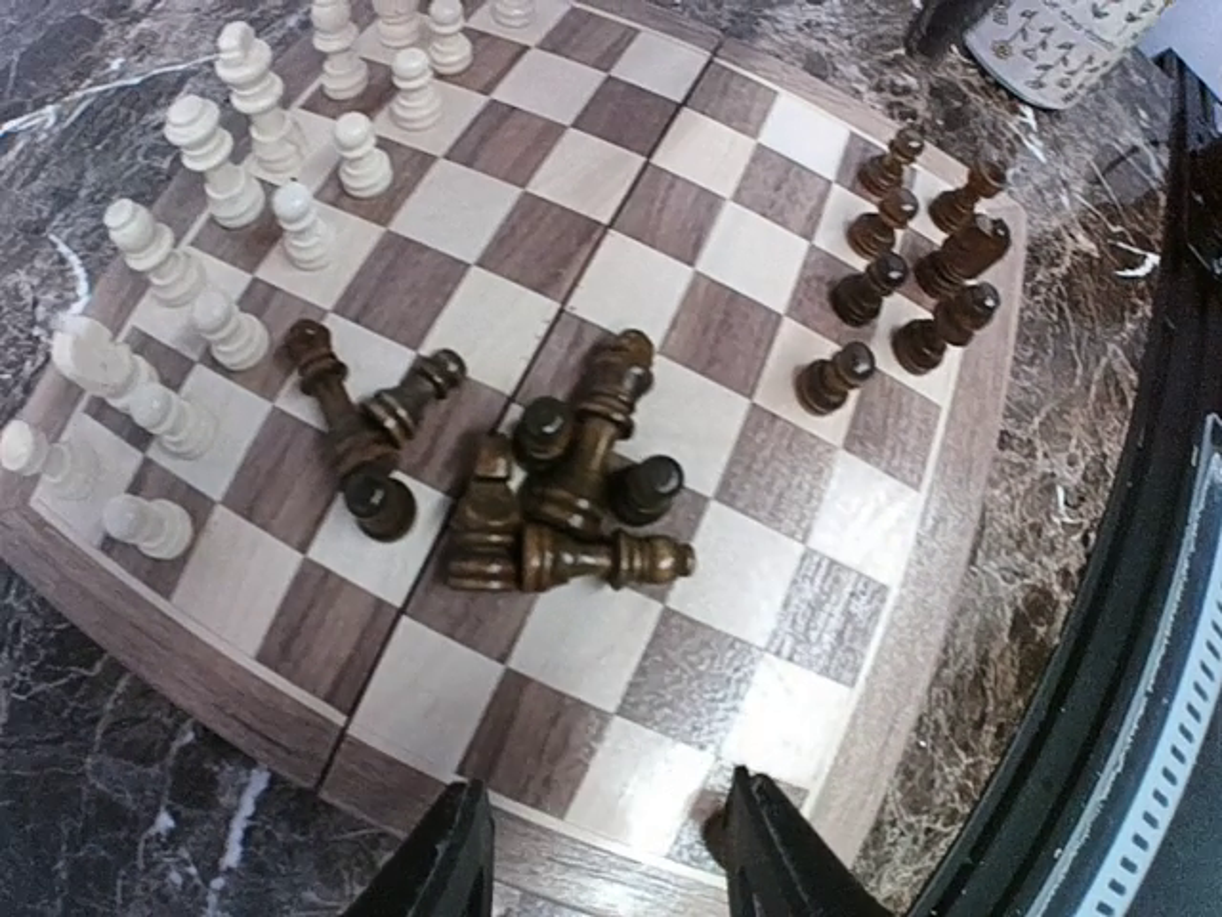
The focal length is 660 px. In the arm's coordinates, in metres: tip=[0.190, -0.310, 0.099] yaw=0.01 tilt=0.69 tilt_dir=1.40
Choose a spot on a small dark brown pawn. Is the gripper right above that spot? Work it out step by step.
Small dark brown pawn: pixel (871, 234)
Going straight down, the gripper lands at: (571, 744)
Gap right in the image ≈ 0.093 m
Gap up in the image ≈ 0.145 m
Image right, in the arm's axes = (cos(yaw), sin(yaw)) = (cos(0.01), sin(0.01)) = (1.000, 0.010)
Image up, in the arm's axes = (-sin(yaw), cos(yaw)) = (-0.010, 1.000)
Move = gap right * image right + gap up * image up = 0.093 * (1.000, 0.010) + 0.145 * (-0.010, 1.000) = (0.092, 0.146) m
Target = tip + move = (0.190, -0.310) + (0.092, 0.146) = (0.282, -0.164) m
Length of the move = sqrt(0.092^2 + 0.146^2) = 0.173 m
Lined up (within 0.02 m)? 0.173 >= 0.02, so no
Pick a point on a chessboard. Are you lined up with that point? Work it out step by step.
Chessboard: pixel (625, 170)
Going straight down, the gripper lands at: (571, 744)
Gap right in the image ≈ 0.017 m
Gap up in the image ≈ 0.165 m
Image right, in the arm's axes = (cos(yaw), sin(yaw)) = (cos(0.01), sin(0.01)) = (1.000, 0.010)
Image up, in the arm's axes = (-sin(yaw), cos(yaw)) = (-0.010, 1.000)
Move = gap right * image right + gap up * image up = 0.017 * (1.000, 0.010) + 0.165 * (-0.010, 1.000) = (0.015, 0.165) m
Target = tip + move = (0.190, -0.310) + (0.015, 0.165) = (0.205, -0.145) m
Length of the move = sqrt(0.015^2 + 0.165^2) = 0.166 m
Lined up (within 0.02 m)? 0.166 >= 0.02, so no
